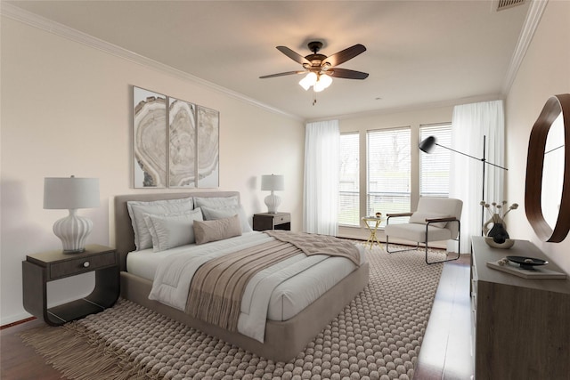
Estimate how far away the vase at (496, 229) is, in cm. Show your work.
Endpoints: (493, 214), (509, 248)
Real size ≈ 30.2 cm
Apparent size = √((509 − 493)² + (248 − 214)²) = 38 px
Focal length ≈ 300 px
Depth = focal length × real size / apparent size = 300 × 30.2 / 38 = 238.4 cm
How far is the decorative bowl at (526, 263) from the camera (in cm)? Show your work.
Endpoints: (505, 258), (548, 263)
Real size ≈ 24.4 cm
Apparent size = √((548 − 505)² + (263 − 258)²) = 43 px
Depth = focal length × real size / apparent size = 300 × 24.4 / 43 = 170.2 cm
